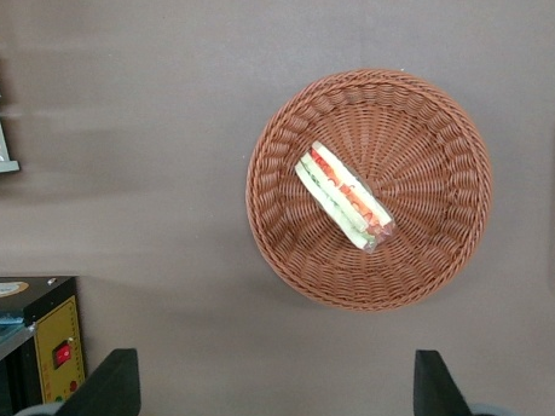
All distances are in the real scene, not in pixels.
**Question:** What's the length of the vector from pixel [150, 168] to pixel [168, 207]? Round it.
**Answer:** 6cm

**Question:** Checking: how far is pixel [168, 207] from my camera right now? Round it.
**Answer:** 63cm

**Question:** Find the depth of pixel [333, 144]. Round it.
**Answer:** 58cm

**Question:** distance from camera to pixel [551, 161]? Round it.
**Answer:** 58cm

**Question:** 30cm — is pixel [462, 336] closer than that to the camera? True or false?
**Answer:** False

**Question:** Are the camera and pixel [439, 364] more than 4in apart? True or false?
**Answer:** True

